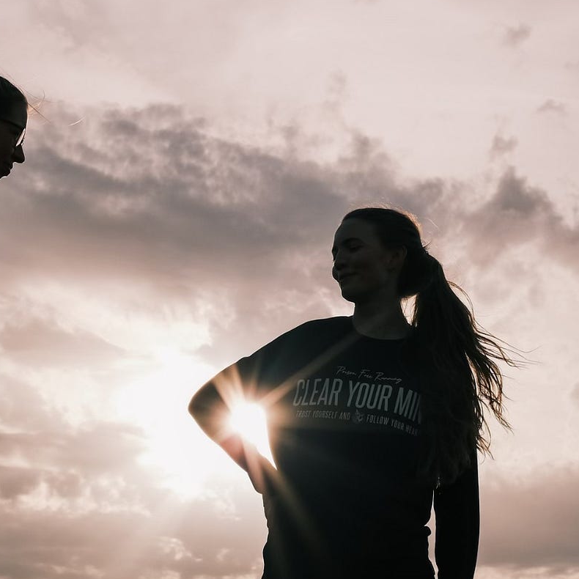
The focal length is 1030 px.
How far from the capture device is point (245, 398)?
17.4 feet

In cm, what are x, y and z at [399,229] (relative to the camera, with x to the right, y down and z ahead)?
(61, -33, 567)

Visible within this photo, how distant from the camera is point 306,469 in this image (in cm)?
486

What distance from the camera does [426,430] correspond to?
4941 millimetres

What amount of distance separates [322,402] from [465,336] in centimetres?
96

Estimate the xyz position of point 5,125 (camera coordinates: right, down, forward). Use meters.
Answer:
(-1.17, -0.68, 4.26)

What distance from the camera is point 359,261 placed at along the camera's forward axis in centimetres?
545

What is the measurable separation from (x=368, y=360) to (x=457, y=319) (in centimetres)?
67

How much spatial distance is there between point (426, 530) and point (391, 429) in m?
0.48

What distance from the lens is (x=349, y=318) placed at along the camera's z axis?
17.7 feet

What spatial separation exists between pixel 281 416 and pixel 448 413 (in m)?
0.81

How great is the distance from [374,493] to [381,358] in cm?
70

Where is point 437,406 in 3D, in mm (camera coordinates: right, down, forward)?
(711, 561, 5021)

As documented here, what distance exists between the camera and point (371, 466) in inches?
188

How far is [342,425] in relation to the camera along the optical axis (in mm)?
4889

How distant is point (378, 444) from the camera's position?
484cm

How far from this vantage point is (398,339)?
530 cm

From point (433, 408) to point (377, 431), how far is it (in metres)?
0.33
